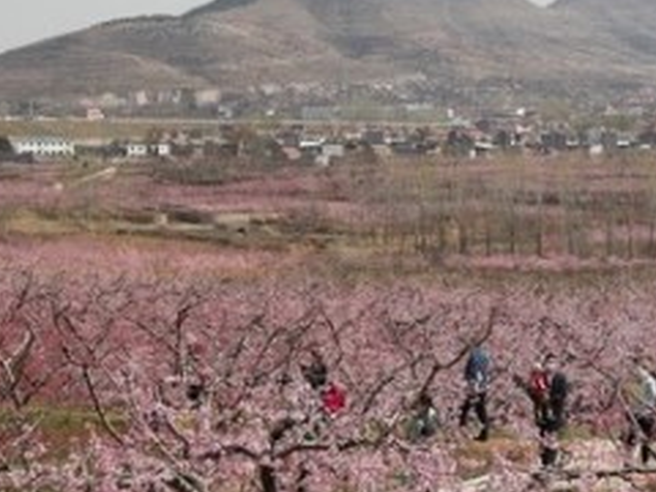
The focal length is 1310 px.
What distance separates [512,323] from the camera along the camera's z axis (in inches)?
1189

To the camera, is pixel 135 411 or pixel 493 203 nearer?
pixel 135 411

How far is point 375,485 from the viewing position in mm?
10797

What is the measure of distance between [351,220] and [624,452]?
51.2 metres

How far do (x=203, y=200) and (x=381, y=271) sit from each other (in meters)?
30.0

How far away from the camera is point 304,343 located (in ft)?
82.8

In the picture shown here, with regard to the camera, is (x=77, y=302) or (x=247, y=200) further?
(x=247, y=200)

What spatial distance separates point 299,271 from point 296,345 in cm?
2580

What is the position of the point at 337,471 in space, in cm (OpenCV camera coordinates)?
(10, 188, 1123)

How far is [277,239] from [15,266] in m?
21.1

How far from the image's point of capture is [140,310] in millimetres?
28470

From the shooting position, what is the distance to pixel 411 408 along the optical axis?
11702mm

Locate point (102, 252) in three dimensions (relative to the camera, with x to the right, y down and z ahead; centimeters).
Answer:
(-807, 20, 4952)

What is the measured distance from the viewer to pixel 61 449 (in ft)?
71.5

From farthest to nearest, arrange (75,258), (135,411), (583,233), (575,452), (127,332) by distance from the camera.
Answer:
(583,233), (75,258), (127,332), (575,452), (135,411)

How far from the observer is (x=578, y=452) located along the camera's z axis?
630 inches

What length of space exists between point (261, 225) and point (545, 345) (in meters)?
41.6

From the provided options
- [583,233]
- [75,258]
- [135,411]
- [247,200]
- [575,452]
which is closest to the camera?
[135,411]

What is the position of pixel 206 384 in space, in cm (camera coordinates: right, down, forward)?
(-137, 158, 1561)

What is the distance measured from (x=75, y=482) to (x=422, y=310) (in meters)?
21.2

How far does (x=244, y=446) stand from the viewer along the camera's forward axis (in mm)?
9677

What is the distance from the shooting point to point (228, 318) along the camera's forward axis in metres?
30.6

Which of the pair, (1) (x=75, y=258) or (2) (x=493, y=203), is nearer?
(1) (x=75, y=258)
